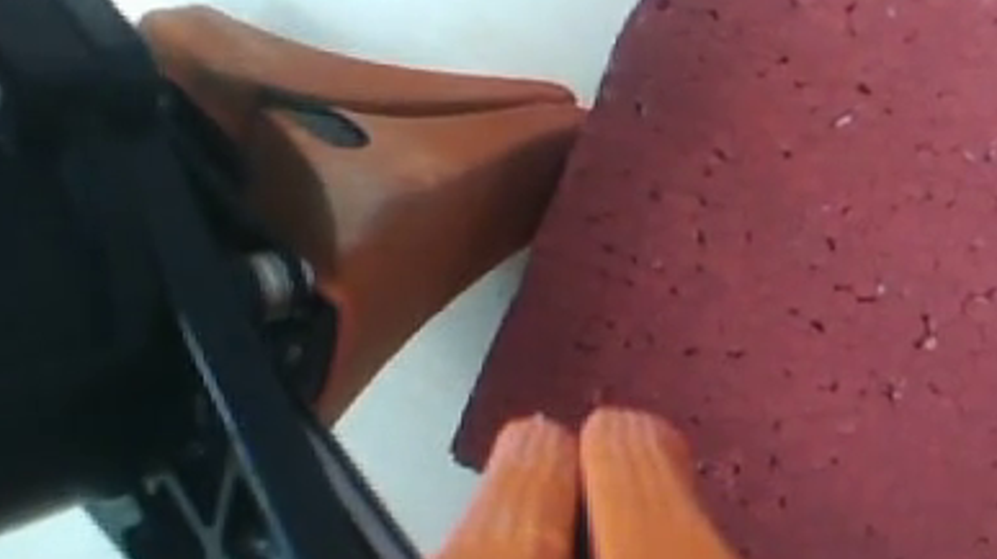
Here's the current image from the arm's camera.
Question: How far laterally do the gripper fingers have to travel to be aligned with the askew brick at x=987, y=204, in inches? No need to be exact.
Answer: right 2in

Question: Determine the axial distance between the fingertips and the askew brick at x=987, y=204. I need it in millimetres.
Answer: 68mm

